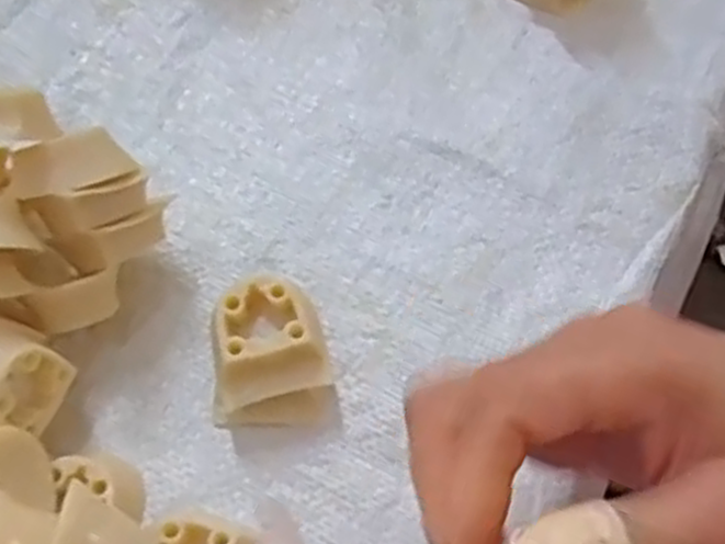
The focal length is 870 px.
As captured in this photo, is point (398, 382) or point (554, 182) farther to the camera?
point (554, 182)

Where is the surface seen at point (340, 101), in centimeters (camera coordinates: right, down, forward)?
(-1.0, -7.6, 38.7)

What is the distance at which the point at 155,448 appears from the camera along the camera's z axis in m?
0.311

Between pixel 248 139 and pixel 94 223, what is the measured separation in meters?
0.096

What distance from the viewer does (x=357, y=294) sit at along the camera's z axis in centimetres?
34.0

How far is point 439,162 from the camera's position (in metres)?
0.370

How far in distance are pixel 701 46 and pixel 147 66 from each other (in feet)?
0.835

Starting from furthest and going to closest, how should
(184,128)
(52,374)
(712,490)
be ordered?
(184,128)
(52,374)
(712,490)

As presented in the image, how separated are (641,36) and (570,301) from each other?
0.470 feet

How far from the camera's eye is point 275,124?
0.383 meters

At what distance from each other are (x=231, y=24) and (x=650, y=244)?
8.61 inches

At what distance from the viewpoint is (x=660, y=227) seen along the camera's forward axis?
35.0 centimetres

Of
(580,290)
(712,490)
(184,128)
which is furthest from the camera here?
(184,128)

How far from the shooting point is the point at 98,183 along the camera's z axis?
11.75 inches

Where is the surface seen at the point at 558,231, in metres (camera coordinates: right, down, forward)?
(0.080, -0.016, 0.351)

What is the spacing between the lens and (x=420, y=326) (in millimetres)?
332

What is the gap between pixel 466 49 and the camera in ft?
1.314

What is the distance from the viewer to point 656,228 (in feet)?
1.148

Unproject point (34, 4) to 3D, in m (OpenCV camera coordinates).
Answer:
(-0.154, -0.125, 0.412)

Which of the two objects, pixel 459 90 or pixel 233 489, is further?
pixel 459 90

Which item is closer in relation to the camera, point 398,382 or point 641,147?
point 398,382

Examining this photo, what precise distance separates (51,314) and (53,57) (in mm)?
148

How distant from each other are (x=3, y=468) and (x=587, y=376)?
0.612ft
